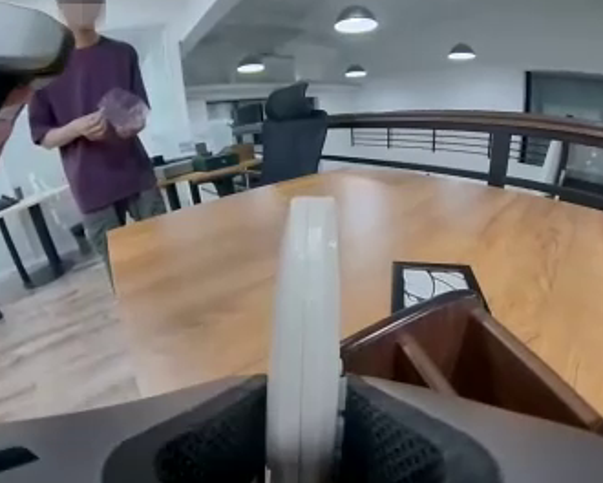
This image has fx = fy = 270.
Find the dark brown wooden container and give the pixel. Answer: (481, 359)
